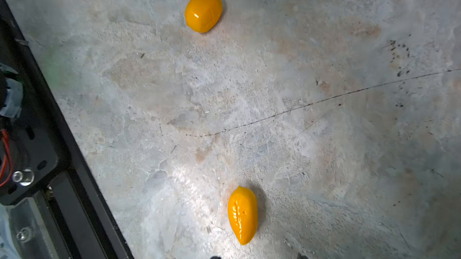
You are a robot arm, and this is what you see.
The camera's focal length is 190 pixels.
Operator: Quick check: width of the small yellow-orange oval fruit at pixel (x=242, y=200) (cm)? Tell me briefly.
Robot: Edge to edge, the small yellow-orange oval fruit at pixel (x=242, y=200) spans 2.2 cm.
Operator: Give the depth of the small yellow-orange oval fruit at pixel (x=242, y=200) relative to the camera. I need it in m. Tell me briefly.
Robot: The small yellow-orange oval fruit at pixel (x=242, y=200) lies at roughly 0.144 m from the camera.
